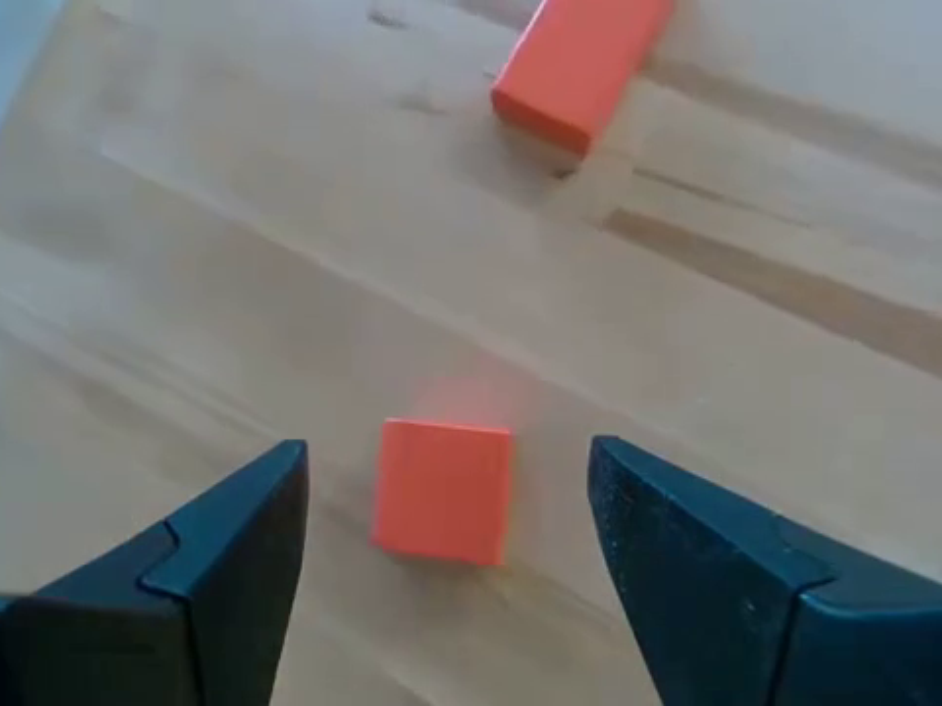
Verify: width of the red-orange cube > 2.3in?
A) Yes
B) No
B)
